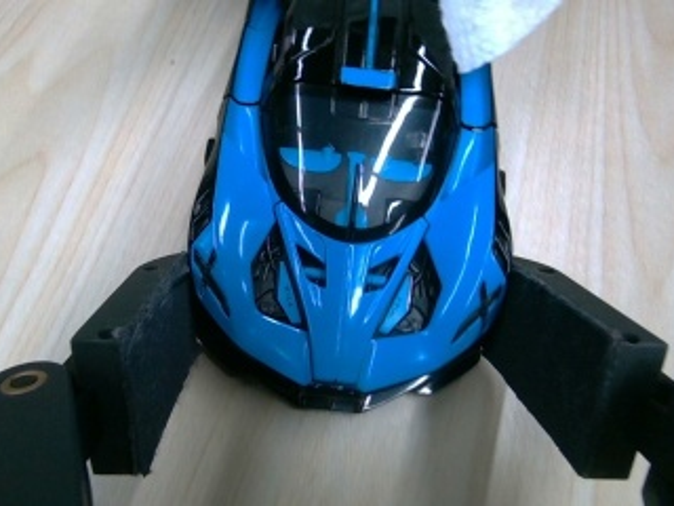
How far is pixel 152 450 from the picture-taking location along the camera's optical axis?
69 millimetres

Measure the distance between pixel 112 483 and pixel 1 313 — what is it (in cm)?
5.2

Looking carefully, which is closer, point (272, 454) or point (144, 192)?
point (272, 454)

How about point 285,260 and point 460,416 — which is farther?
point 460,416

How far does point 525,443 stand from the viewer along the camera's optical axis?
0.347ft

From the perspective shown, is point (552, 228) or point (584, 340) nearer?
point (584, 340)

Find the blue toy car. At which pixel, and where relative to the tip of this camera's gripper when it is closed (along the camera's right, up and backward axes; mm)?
(350, 199), offset (2, 18, 28)

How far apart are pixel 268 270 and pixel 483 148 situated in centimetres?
4.7

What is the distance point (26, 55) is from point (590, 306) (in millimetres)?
165

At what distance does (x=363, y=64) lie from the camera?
3.48 inches

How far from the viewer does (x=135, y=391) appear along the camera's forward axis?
0.205 feet

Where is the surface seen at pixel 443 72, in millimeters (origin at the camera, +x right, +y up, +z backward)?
(21, 35, -92)

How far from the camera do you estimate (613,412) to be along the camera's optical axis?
6.6cm

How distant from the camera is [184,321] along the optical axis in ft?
0.27

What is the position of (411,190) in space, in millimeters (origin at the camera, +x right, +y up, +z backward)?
(14, 12, -87)

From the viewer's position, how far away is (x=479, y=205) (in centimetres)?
8.7

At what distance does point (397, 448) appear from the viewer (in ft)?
0.34
